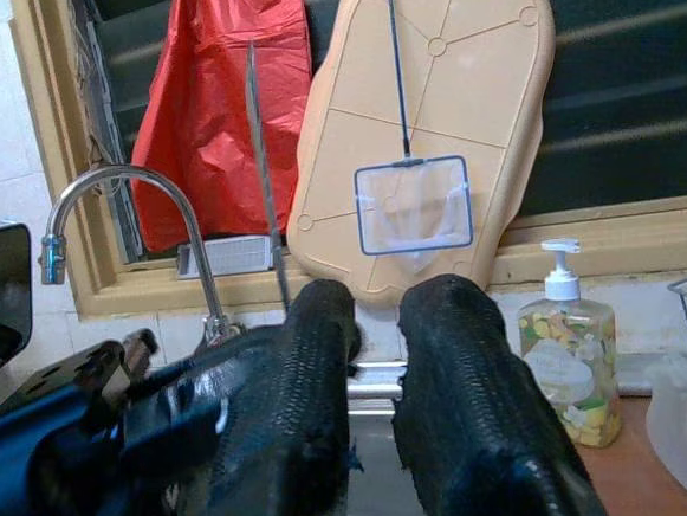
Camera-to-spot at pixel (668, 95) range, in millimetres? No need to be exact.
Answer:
It's about 541 mm away.
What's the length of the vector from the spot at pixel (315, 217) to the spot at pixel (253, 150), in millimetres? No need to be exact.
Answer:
About 144 mm, straight-line.
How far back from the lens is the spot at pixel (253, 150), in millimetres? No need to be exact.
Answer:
About 662 mm.
